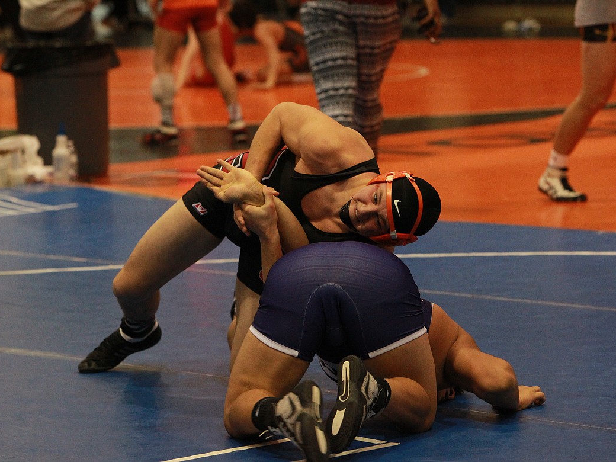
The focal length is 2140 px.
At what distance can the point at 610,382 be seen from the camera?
670cm

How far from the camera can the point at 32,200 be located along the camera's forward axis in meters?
13.5

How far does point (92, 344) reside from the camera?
7.76 metres

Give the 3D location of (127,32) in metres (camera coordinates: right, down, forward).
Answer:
(-4.24, -4.66, 50.40)

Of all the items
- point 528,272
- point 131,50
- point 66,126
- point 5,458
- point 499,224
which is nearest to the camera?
point 5,458

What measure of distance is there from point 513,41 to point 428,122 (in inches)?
780

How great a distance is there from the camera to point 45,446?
5826 mm

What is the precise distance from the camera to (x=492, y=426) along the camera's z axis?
20.0 ft

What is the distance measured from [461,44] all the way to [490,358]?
1264 inches

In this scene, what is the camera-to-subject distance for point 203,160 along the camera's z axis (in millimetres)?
16154

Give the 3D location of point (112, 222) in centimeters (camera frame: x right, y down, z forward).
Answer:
(-110, -5, 1207)

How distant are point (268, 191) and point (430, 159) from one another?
1015 cm

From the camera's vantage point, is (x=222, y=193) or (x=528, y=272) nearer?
(x=222, y=193)

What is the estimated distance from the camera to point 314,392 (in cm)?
534

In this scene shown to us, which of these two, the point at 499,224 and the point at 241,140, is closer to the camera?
the point at 499,224

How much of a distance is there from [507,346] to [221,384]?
1.11 metres

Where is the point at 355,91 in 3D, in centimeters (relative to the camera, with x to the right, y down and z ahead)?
(25, -72, 1106)

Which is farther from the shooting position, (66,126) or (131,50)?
(131,50)

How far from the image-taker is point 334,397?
6.59 meters

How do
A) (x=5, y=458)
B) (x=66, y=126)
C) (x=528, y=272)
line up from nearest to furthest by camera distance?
(x=5, y=458) → (x=528, y=272) → (x=66, y=126)

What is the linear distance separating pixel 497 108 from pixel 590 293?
13.1 meters

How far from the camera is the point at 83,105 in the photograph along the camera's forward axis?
15.2 metres

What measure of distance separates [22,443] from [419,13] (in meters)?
6.01
